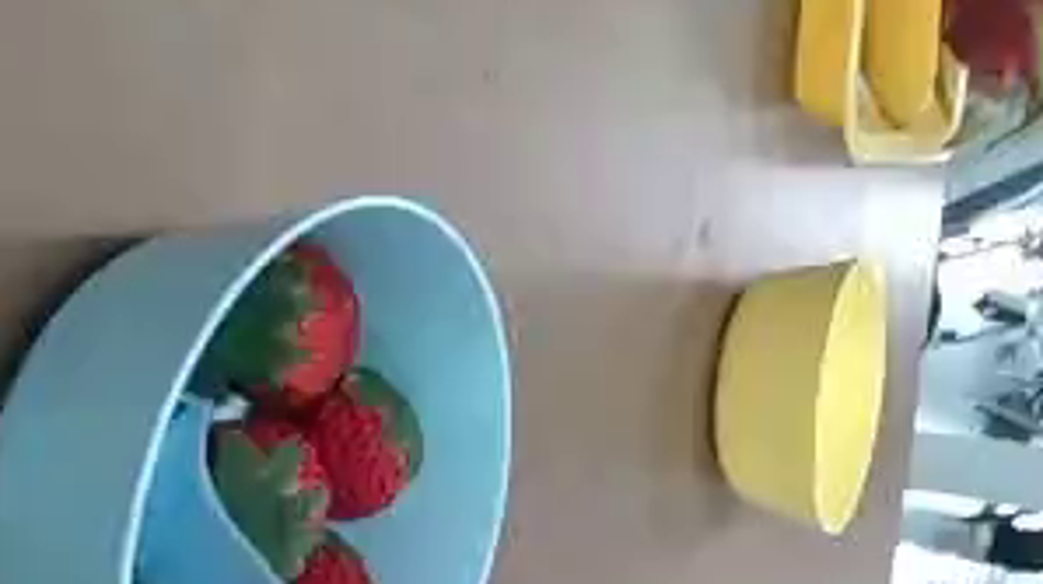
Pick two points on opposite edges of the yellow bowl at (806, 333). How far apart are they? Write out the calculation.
True span ≈ 10.1 cm
Edge pixels: (799, 271), (799, 519)
Span in the image = 519 − 271 = 248 px
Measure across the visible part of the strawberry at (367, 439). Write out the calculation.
True span ≈ 2.8 cm
Edge pixels: (350, 373), (384, 505)
Span in the image = √((384 − 350)² + (505 − 373)²) = 136 px
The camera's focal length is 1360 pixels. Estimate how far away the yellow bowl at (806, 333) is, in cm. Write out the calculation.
Distance = focal length × true span ÷ span in the image = 1360 × 10.1 ÷ 248 = 55.4 cm
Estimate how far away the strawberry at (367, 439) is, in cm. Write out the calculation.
Distance = focal length × true span ÷ span in the image = 1360 × 2.8 ÷ 136 = 28.0 cm
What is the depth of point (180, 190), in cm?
26.6
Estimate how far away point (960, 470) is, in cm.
248.9
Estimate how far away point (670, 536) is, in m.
0.54
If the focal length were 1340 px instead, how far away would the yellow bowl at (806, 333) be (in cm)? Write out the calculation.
Distance = focal length × true span ÷ span in the image = 1340 × 10.1 ÷ 248 = 54.6 cm
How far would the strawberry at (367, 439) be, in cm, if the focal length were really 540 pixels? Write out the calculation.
Distance = focal length × true span ÷ span in the image = 540 × 2.8 ÷ 136 = 11.1 cm
